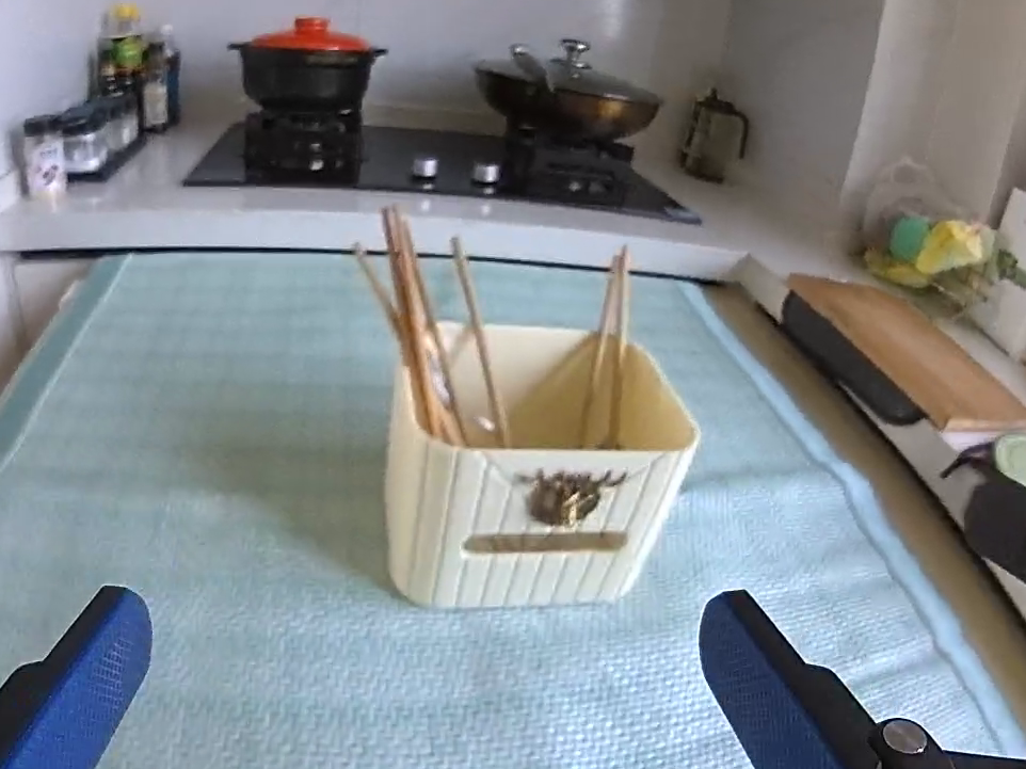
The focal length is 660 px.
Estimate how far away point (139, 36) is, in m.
0.97
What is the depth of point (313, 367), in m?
0.59
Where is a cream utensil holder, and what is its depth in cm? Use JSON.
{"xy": [542, 521], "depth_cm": 34.4}
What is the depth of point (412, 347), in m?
0.37
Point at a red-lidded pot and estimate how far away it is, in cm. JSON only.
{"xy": [305, 68], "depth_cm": 87.0}
